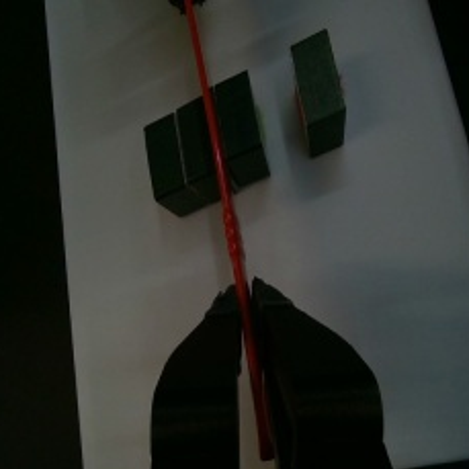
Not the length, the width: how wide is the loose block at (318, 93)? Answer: Looks like 22mm.
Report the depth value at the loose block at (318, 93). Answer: The camera is 165mm from the loose block at (318, 93).
